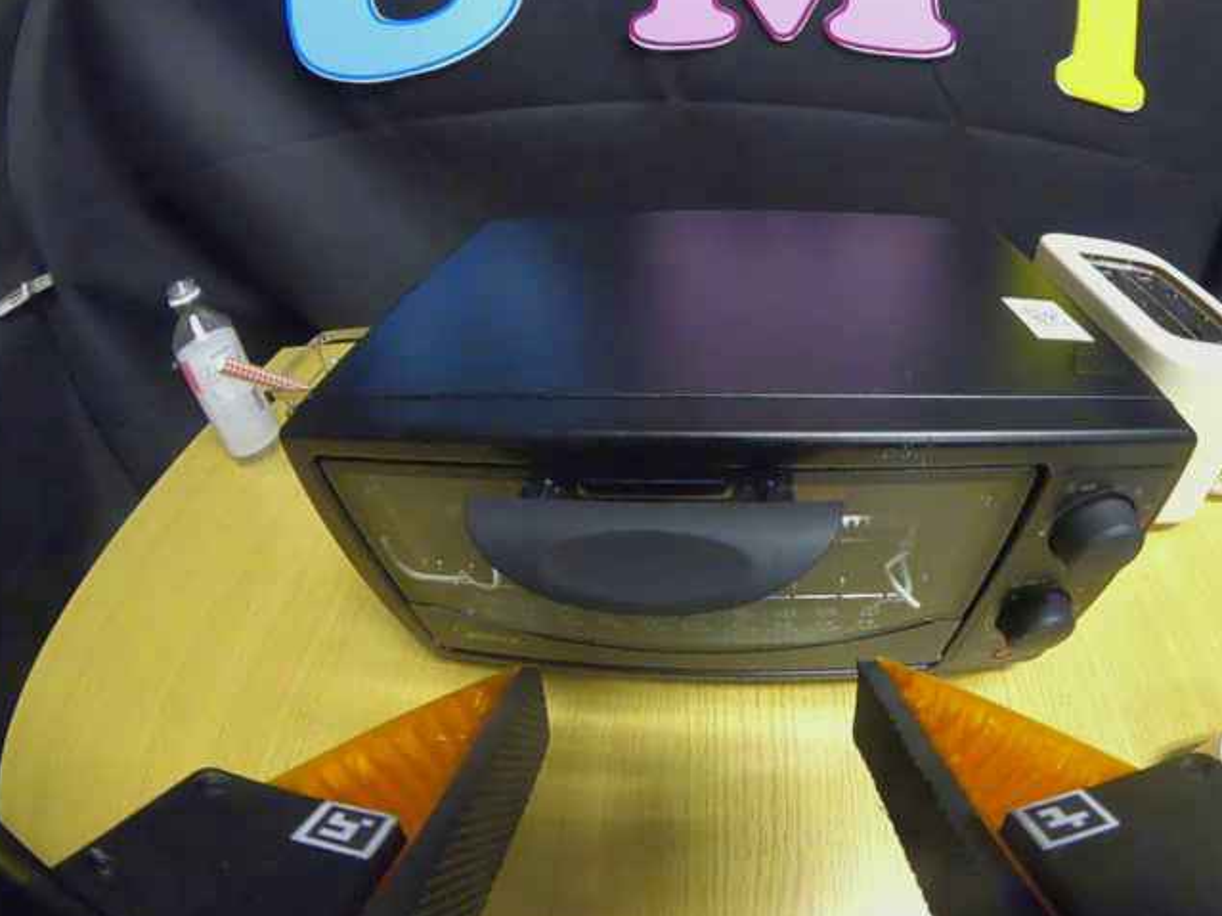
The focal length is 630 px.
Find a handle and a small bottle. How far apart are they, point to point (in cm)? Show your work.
Handle: at (763, 542), depth ~ 16.1 cm
Small bottle: at (238, 408), depth ~ 41.3 cm
Offset across the image ~ 39.3 cm
Depth offset = 41.3 - 16.1 = 25.2 cm
Straight-line distance = sqrt(offset across the image**2 + depth offset**2) = sqrt(39.3**2 + 25.2**2) = 46.7 cm
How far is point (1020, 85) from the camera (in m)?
0.58
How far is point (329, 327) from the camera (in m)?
0.74
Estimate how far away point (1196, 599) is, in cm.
28.2
